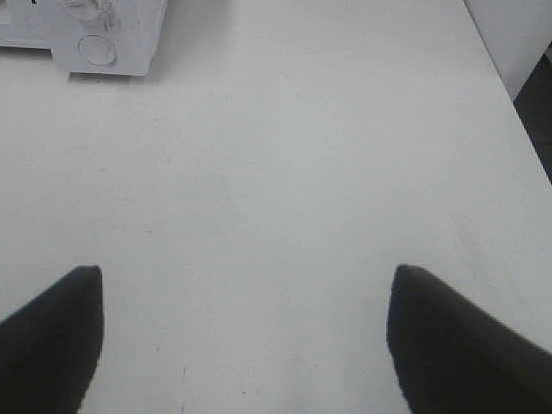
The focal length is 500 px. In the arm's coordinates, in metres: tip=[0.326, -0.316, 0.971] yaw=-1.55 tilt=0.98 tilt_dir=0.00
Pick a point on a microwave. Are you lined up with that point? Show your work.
Microwave: pixel (119, 2)
Where the gripper would land if lowered vertically: below the image
Error right in the image: about -0.102 m
Error up in the image: about 0.341 m
Image right, in the arm's axes = (cos(yaw), sin(yaw)) = (cos(-1.55), sin(-1.55)) = (0.021, -1.000)
Image up, in the arm's axes = (-sin(yaw), cos(yaw)) = (1.000, 0.021)
Move = error right * image right + error up * image up = -0.102 * (0.021, -1.000) + 0.341 * (1.000, 0.021) = (0.339, 0.109) m
New position = tip + move = (0.326, -0.316) + (0.339, 0.109) = (0.665, -0.207) m
Distance to move = sqrt(0.339^2 + 0.109^2) = 0.356 m
Lined up (within 0.02 m)? 0.356 >= 0.02, so no
